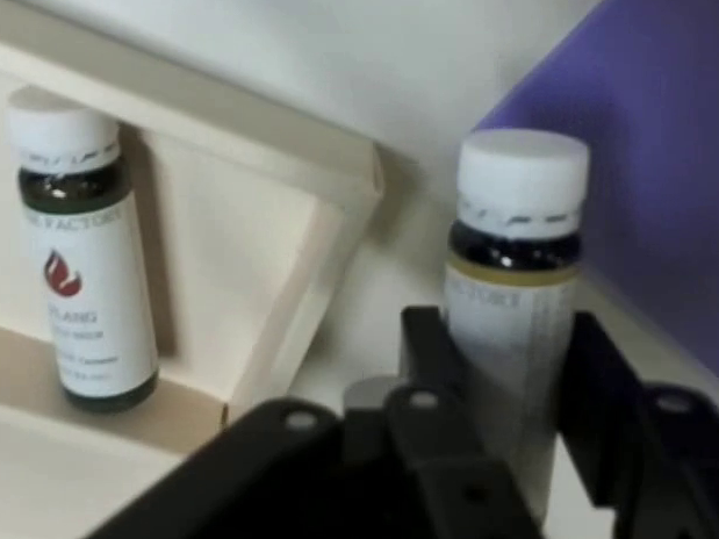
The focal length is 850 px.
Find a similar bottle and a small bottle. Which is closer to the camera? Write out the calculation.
Similar bottle: at (96, 295), depth: about 19.0 cm
Small bottle: at (520, 295), depth: about 15.0 cm
Comparison: 15.0 < 19.0
Closer to the camera: small bottle
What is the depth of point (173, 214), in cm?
20.5
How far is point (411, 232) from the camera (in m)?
0.21
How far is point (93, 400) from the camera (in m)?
0.21
